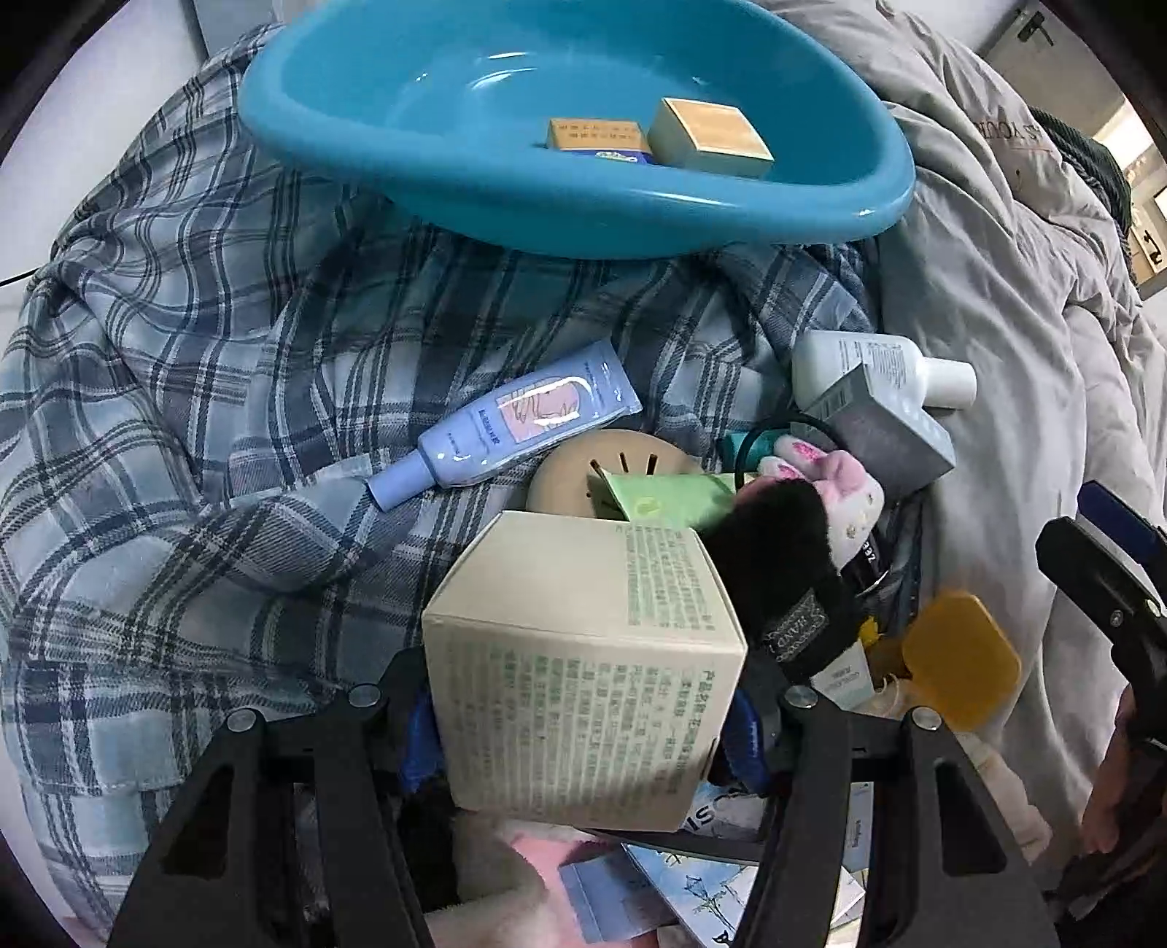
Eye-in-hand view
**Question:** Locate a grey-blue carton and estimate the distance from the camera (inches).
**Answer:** (885, 422), 5.4 in

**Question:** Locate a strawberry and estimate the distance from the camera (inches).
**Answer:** Not in the image.

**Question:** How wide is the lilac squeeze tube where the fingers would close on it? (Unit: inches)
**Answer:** 1.1 in.

